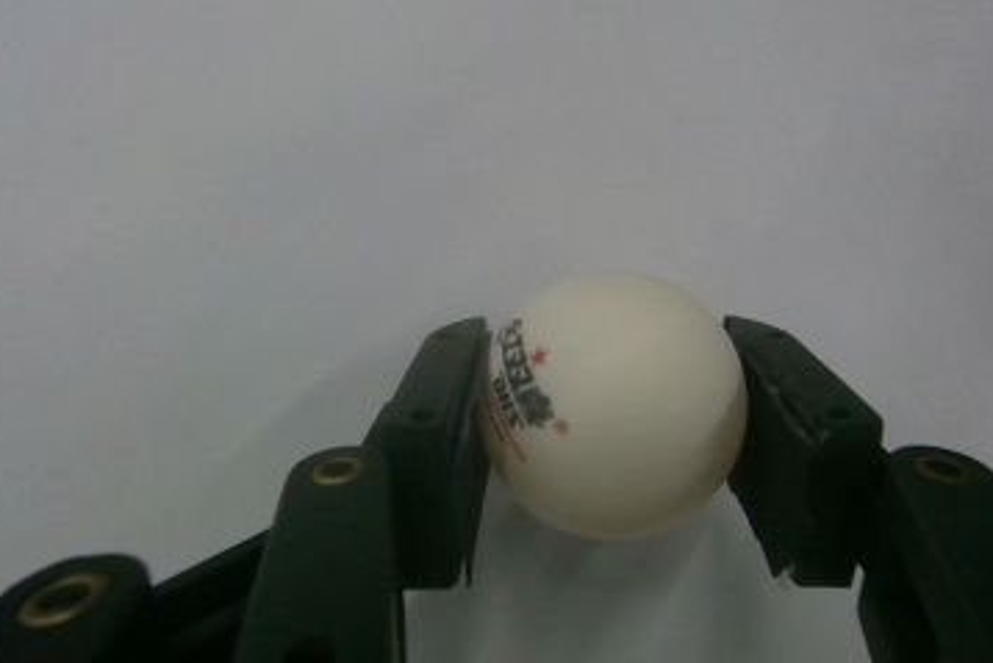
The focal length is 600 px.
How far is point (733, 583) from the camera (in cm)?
11.1
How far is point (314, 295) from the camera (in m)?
0.128
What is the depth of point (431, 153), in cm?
15.2
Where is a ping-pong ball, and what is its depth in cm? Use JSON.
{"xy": [614, 403], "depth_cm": 6.4}
